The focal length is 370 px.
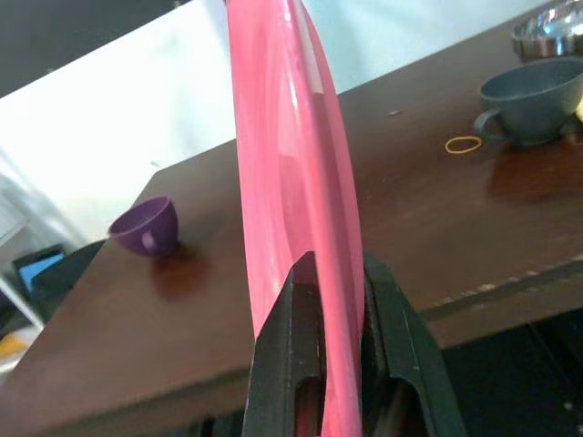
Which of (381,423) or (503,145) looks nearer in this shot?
(381,423)

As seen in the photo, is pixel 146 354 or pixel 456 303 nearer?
pixel 456 303

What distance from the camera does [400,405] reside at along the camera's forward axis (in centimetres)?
6.4

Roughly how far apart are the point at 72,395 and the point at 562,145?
52.0 centimetres

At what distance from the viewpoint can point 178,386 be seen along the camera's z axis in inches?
11.78

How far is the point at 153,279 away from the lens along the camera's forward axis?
1.523 ft

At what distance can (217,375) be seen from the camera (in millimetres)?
293

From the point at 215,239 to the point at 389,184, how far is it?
0.758ft

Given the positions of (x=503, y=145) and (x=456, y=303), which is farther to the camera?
(x=503, y=145)

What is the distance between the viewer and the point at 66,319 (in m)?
0.47

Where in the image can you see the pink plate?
(287,165)

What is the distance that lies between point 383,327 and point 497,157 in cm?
37.5

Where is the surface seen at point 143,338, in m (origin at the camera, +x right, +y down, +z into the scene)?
(-0.153, 0.127, 0.374)

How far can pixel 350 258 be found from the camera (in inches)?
2.84

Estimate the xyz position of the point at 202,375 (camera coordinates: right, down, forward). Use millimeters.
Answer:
(-74, 132, 299)

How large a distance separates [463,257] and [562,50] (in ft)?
1.11

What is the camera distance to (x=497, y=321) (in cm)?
26.6

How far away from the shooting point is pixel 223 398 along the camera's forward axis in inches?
11.92
